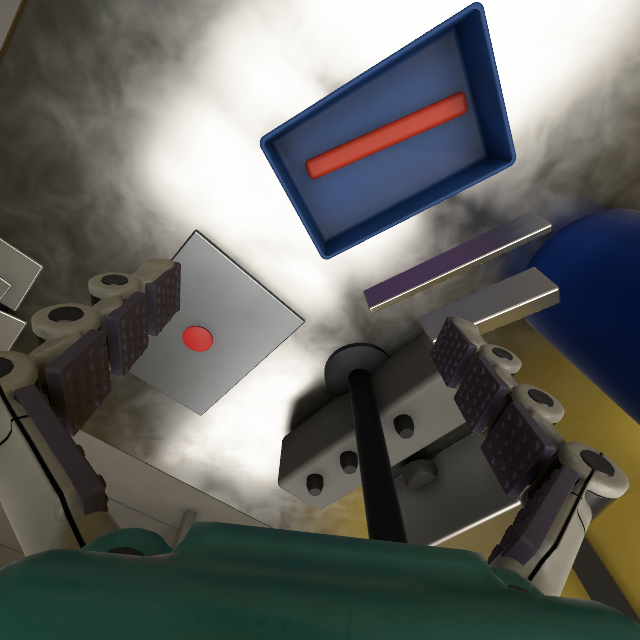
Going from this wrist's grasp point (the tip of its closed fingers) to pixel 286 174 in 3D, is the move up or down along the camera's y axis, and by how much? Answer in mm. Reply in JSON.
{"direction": "up", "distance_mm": 160}

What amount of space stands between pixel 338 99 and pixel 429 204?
146mm

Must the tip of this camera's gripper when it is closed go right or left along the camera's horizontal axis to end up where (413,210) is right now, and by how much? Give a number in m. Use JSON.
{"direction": "right", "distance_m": 0.103}

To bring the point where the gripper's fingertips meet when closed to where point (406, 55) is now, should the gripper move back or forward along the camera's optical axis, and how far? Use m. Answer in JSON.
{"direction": "forward", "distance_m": 0.183}

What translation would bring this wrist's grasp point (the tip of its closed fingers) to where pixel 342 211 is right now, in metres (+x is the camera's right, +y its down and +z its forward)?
(0.030, -0.129, 0.260)

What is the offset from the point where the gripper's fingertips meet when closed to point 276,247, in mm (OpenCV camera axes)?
(-54, -91, 287)

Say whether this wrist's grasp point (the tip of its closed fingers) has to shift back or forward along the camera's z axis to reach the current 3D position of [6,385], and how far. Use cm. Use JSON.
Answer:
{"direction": "back", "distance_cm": 8.2}

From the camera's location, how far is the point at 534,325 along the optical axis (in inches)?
18.12

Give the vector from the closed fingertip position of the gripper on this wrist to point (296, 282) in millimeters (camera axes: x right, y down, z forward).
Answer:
(-30, -48, 311)

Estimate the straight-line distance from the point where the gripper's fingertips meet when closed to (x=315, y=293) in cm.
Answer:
32.1

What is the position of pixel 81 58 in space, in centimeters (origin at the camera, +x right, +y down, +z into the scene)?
(-24.0, -26.4, 33.8)

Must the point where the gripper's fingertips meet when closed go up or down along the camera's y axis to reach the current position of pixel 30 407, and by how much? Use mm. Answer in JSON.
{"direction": "down", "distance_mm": 21}

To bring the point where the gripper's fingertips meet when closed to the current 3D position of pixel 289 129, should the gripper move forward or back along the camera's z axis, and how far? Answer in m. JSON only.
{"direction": "forward", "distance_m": 0.215}

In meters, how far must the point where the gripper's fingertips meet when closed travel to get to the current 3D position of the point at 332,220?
0.292

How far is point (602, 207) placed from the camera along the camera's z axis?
1.365 feet

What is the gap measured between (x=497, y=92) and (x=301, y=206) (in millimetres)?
212

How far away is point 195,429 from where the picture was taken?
1.962ft

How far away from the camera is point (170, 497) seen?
6.813 ft

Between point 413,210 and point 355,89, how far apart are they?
5.43 inches

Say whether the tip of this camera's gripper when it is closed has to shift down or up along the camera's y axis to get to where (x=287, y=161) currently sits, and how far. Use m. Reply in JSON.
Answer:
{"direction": "up", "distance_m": 0.177}
